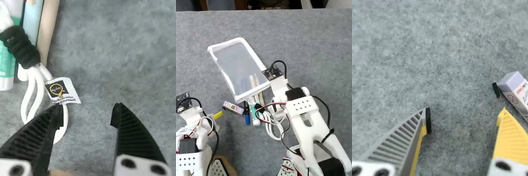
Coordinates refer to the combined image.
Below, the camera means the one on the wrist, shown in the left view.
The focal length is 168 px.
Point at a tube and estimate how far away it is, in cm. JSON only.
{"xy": [2, 62], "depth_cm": 13.3}
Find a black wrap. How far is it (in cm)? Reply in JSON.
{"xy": [20, 45], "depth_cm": 11.6}
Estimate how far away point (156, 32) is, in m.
0.130
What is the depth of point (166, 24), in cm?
12.7
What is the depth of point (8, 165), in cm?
7.3
